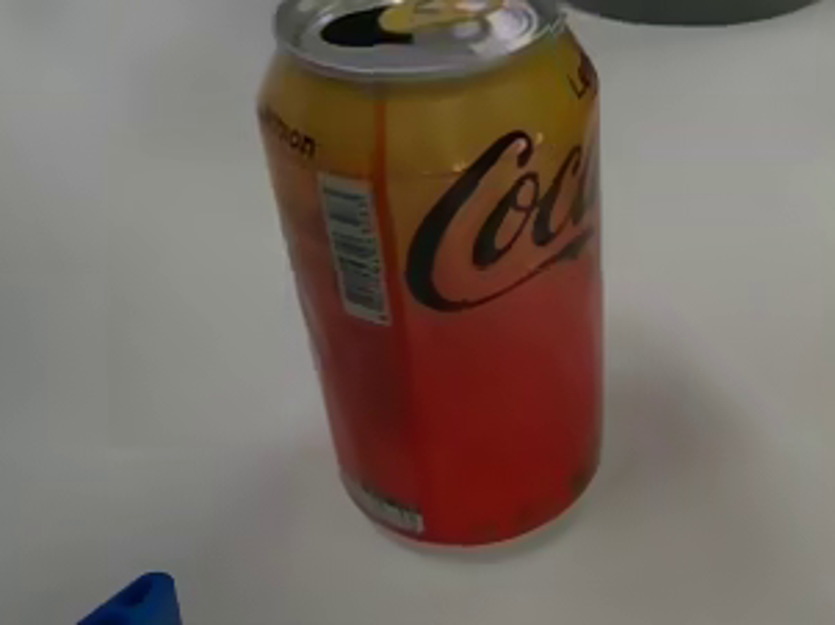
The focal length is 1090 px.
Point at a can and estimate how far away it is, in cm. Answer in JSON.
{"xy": [441, 258], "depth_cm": 19.7}
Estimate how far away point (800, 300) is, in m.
0.33
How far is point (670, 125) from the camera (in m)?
0.42
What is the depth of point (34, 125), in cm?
41.8
